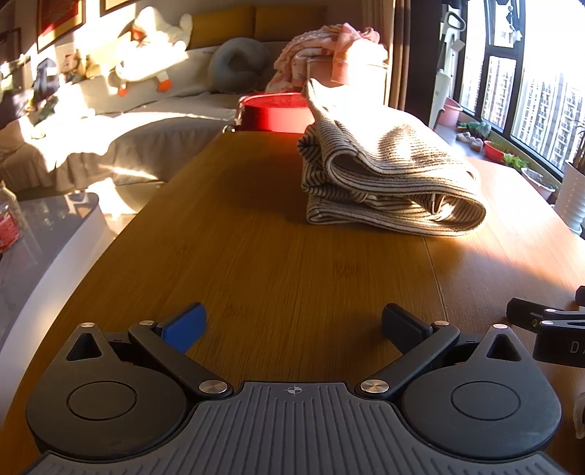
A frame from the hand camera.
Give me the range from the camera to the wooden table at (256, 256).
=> Around 7.8 inches.
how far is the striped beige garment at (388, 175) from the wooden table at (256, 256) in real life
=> I'd say 4.6 inches.
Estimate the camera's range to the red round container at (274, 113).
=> Its depth is about 18.1 inches.
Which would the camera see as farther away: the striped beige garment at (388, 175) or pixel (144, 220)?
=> Pixel (144, 220) is further.
